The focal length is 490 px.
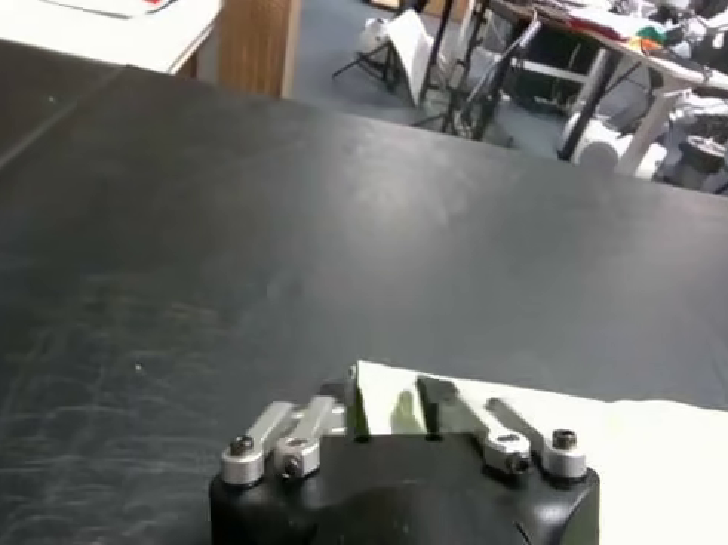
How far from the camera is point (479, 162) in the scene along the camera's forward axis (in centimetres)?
51.2

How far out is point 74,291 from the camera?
0.249 metres

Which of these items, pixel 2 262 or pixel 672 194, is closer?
pixel 2 262

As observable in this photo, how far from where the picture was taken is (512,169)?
0.519m

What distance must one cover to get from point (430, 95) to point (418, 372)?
3.293 meters

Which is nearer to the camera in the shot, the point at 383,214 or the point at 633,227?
the point at 383,214

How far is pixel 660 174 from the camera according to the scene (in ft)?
10.154

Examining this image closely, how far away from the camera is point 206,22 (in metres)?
0.744

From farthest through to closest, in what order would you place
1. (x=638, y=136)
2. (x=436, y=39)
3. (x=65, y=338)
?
(x=436, y=39)
(x=638, y=136)
(x=65, y=338)

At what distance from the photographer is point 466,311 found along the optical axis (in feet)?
1.033

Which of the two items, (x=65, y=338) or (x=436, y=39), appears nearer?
(x=65, y=338)

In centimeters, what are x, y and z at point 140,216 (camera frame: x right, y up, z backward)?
(-14.2, 3.5, -30.9)

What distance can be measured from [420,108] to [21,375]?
3083mm

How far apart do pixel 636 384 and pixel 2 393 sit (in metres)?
0.334

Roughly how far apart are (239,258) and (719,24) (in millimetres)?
2789

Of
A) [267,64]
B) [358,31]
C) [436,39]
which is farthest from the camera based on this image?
[358,31]

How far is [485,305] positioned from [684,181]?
3340 millimetres

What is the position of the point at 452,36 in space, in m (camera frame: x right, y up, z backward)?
(0.624, 1.655, -3.398)

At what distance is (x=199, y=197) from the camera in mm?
342

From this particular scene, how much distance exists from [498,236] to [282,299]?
0.206 m

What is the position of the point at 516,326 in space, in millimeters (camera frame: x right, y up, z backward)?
(99, -35, -315)

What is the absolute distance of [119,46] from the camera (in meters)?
0.541

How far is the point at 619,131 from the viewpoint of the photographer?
2.685 meters
